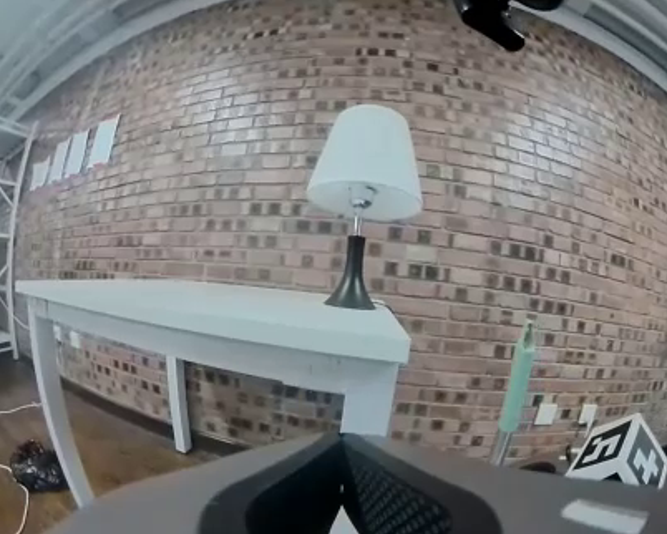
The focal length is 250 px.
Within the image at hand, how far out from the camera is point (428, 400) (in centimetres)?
77.9

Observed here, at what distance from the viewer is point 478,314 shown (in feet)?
2.577

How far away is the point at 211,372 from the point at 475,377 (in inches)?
40.12

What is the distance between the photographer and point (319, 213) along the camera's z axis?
88.4 centimetres

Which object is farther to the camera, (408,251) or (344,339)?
(408,251)

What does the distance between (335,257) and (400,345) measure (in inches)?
26.29

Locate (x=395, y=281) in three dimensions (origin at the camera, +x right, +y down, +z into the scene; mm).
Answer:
(210, 45, 832)

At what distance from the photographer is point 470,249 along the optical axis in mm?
808

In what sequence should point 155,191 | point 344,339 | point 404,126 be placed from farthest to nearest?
1. point 155,191
2. point 404,126
3. point 344,339

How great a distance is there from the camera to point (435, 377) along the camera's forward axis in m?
0.784

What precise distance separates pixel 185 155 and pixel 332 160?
0.921 m

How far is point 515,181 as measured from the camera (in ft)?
2.644

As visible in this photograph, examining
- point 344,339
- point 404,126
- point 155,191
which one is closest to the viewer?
point 344,339

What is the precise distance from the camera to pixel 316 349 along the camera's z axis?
0.217m

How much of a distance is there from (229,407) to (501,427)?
0.987 meters

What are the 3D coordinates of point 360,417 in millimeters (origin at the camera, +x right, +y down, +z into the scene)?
(29, 157, 231)

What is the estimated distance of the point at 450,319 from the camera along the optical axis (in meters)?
0.797

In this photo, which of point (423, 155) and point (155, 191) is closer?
point (423, 155)

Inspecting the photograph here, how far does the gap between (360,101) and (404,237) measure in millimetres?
558

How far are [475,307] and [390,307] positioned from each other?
0.301m

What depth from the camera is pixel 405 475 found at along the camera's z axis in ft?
0.184

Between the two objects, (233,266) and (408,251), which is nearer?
(408,251)

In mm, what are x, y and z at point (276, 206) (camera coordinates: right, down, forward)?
(-207, -223, 907)
